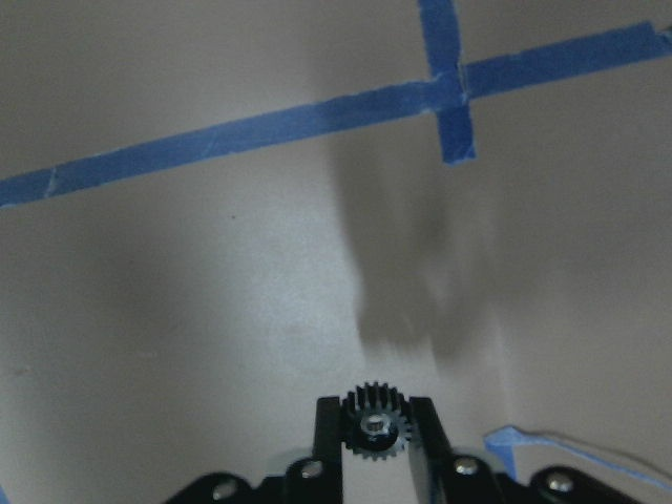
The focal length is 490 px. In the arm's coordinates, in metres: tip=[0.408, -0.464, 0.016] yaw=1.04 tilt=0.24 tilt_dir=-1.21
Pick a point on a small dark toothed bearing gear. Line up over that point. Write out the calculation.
Small dark toothed bearing gear: pixel (376, 412)
Going straight down, the gripper lands at: (374, 427)
Offset right in the picture: about 0.002 m
Offset up in the picture: about 0.015 m
Picture right, in the arm's axes = (cos(yaw), sin(yaw)) = (cos(1.04), sin(1.04)) = (0.506, 0.862)
Picture up, in the arm's axes = (-sin(yaw), cos(yaw)) = (-0.862, 0.506)
Move = offset right * picture right + offset up * picture up = 0.002 * (0.506, 0.862) + 0.015 * (-0.862, 0.506) = (-0.012, 0.009) m
New position = tip + move = (0.408, -0.464) + (-0.012, 0.009) = (0.396, -0.455) m
Distance to move = sqrt((-0.012)^2 + 0.009^2) = 0.015 m
Lined up already (within 0.02 m)? 0.015 < 0.02, so yes
